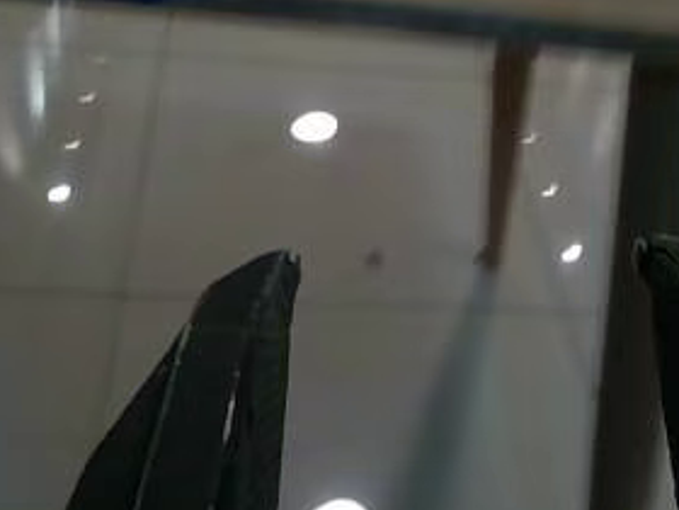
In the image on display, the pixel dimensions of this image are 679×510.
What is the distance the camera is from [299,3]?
336 millimetres

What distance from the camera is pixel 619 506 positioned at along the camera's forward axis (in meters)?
0.652

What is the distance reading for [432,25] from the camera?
13.46 inches

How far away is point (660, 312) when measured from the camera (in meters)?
0.108

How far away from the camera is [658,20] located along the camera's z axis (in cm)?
34.5

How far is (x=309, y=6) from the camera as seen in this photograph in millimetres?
336

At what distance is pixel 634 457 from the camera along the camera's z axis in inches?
24.56

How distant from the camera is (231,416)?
0.083 metres
